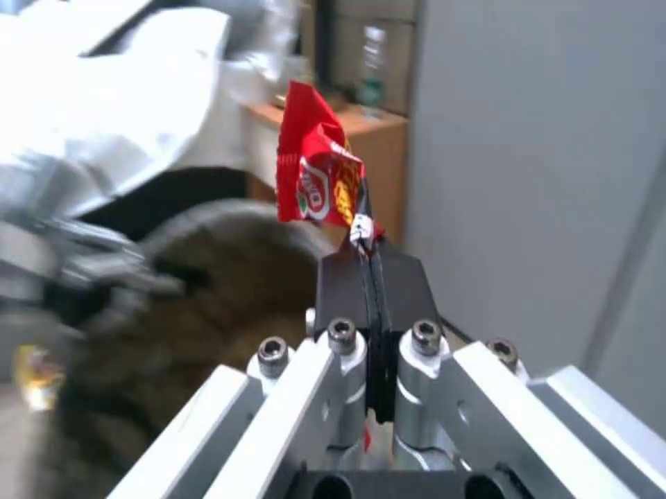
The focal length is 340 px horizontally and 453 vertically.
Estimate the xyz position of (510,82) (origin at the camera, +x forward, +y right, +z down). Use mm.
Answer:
(775, 409, -285)

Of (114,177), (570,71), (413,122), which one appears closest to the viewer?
(570,71)

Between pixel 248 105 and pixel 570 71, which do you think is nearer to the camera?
pixel 570 71

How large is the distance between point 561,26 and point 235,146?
871 mm

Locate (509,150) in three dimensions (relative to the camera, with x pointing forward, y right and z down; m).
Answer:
(0.815, 0.427, -0.177)

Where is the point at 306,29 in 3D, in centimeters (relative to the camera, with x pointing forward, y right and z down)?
(111.6, -8.9, -54.2)

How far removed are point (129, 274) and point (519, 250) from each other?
33.94 inches

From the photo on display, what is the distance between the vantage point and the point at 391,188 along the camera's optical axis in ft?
3.239

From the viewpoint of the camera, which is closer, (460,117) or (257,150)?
(460,117)

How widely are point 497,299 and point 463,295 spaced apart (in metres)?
0.108

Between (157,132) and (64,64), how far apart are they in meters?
0.217

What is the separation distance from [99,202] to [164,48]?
33.6 cm

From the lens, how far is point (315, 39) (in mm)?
1133

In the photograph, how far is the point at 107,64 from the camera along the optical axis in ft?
2.660

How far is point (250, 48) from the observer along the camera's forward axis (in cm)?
103.8

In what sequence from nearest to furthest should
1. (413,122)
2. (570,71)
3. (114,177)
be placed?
(570,71)
(114,177)
(413,122)

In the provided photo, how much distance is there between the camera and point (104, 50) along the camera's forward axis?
32.19 inches

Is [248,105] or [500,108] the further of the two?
[248,105]

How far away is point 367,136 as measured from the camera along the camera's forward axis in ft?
2.844

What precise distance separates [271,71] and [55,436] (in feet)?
3.148

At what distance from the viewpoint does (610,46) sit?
24.42 inches

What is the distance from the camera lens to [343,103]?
1.016 m

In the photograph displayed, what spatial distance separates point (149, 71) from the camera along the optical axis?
84.9cm
